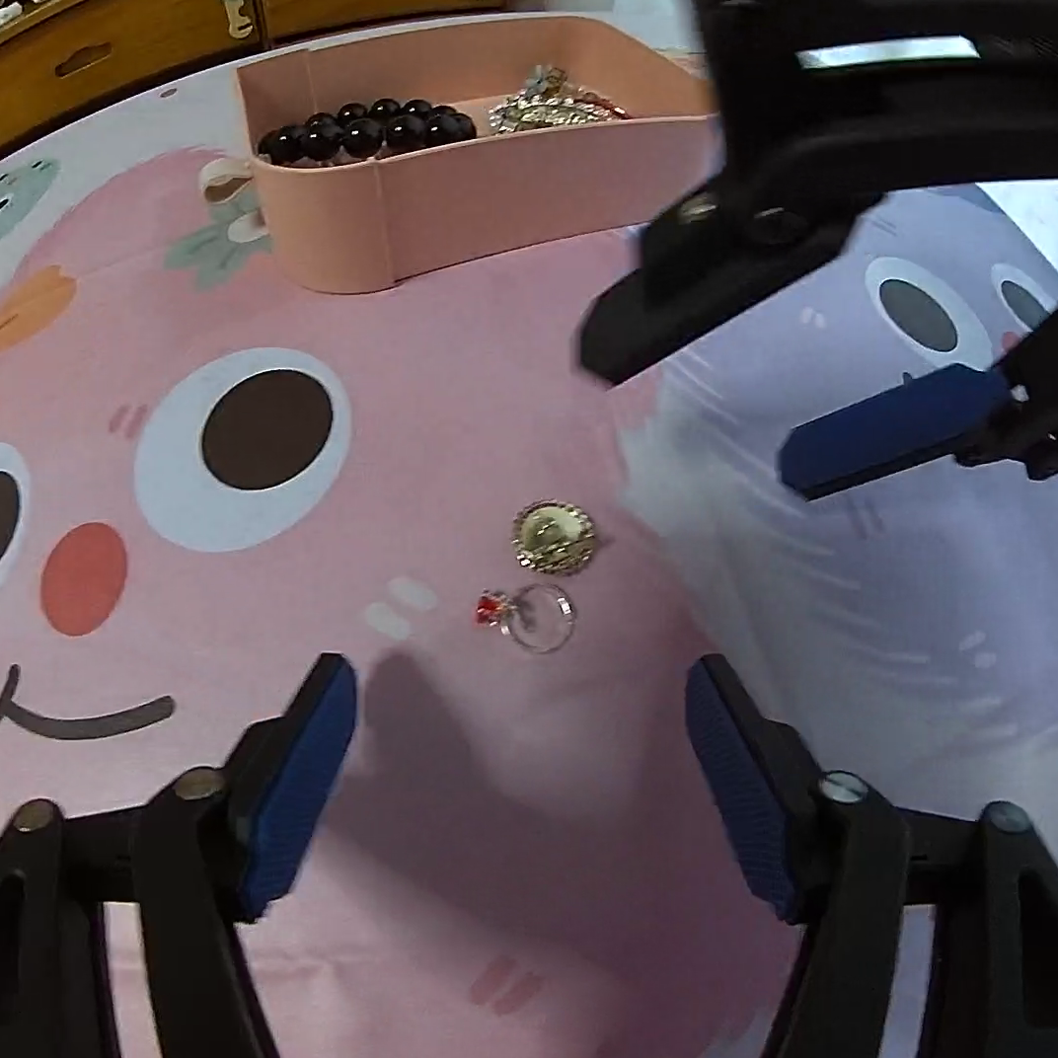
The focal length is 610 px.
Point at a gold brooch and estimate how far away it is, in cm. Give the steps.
Location: (553, 534)
Edge pixels: (513, 535), (596, 540)
Apparent size = sqrt((596 - 513)**2 + (540 - 535)**2) = 83 px
Actual size ~ 2.1 cm
Depth = focal length * actual size / apparent size = 610 * 2.1 / 83 = 15.4 cm
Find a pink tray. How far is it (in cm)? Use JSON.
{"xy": [360, 227], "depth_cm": 16.6}
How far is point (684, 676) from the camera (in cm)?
13.6
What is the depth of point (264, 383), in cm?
17.2
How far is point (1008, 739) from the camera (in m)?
0.125
